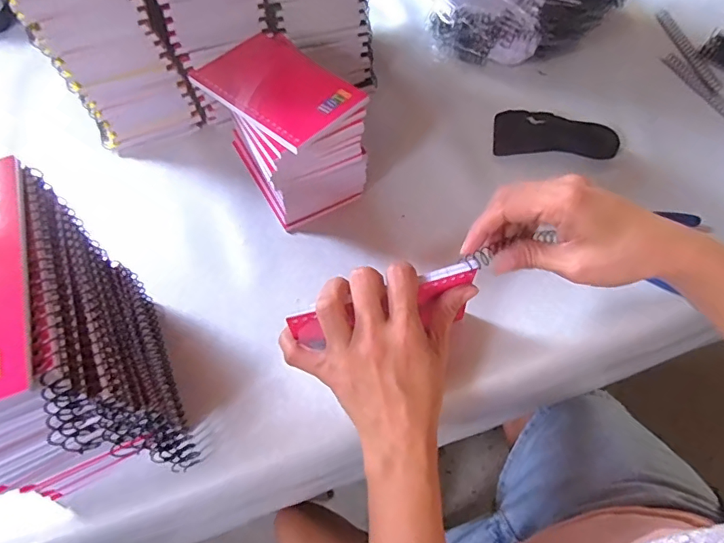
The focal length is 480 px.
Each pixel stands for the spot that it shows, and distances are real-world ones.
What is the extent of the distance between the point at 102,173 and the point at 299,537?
46.6 cm

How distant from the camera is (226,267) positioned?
1.398ft

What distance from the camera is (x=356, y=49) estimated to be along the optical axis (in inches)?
19.76

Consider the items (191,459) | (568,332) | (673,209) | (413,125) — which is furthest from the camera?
(413,125)

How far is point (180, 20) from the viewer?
42.9 centimetres

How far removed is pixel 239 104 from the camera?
1.258 ft

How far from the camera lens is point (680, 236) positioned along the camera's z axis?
0.285 meters

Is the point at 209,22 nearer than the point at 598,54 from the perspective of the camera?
Yes

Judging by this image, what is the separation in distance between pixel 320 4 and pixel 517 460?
0.519 meters

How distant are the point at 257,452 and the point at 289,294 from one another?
126 millimetres

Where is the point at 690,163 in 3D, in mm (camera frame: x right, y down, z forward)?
(326, -107, 466)

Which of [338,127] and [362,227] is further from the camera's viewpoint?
[362,227]

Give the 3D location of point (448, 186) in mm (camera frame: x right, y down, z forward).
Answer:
(84, -82, 463)

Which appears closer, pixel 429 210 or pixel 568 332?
pixel 568 332

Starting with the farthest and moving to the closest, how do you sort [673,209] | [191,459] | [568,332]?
1. [673,209]
2. [568,332]
3. [191,459]

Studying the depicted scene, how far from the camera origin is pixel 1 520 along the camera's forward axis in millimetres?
345

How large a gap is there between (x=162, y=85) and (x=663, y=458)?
61.7 centimetres

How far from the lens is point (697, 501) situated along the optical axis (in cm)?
43.0

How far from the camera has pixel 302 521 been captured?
602 mm

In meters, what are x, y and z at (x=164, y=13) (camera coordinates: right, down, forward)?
(-0.168, -0.220, 0.421)

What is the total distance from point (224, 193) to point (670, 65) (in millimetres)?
507

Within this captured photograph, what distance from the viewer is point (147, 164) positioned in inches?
19.26

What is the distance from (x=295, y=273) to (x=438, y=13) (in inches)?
14.09
